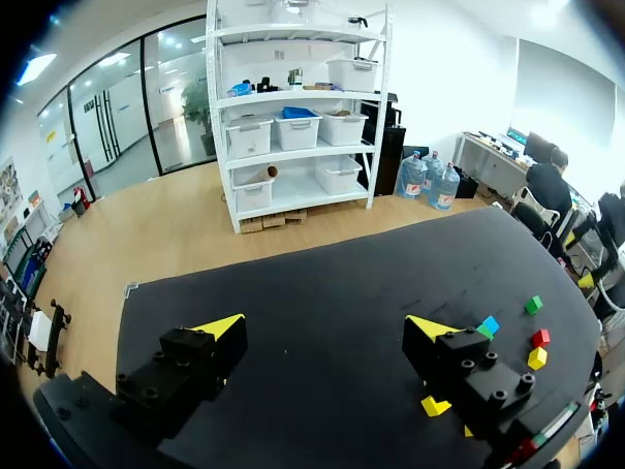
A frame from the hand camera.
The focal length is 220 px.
[request] From the camera's point of view, which is nearer: point (283, 220) or point (263, 277)?
1: point (283, 220)
2: point (263, 277)
[reply] 2
[request] 4 m — is point (161, 210) closer than that to the camera?
1: No
2: Yes
[reply] 2
[request] Who is nearer to the camera, point (332, 214) or point (263, 413)?
1: point (332, 214)
2: point (263, 413)
[reply] 2
[request] how far apart point (456, 101) and point (283, 220)
1: 2.38 m
2: 4.88 m
3: 3.41 m
[reply] 1
